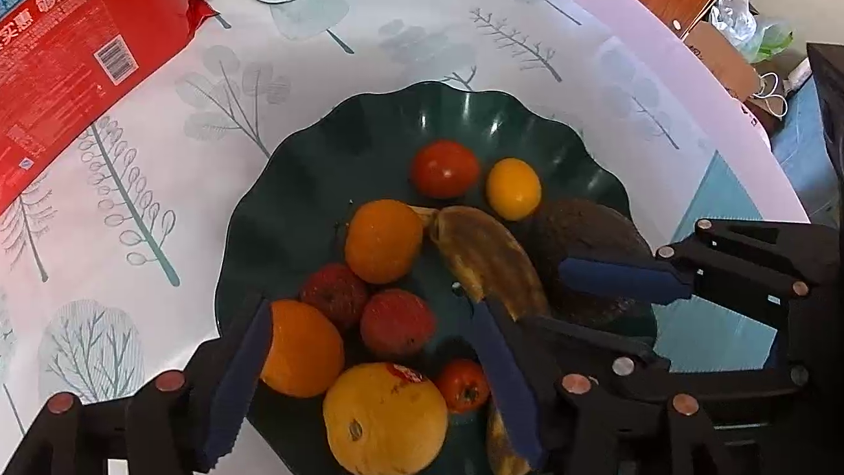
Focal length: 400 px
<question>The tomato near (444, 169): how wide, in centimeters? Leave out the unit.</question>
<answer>3.5</answer>
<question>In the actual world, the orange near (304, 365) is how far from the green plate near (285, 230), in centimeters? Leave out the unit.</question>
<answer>7.4</answer>
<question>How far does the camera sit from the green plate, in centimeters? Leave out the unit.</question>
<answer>20.1</answer>
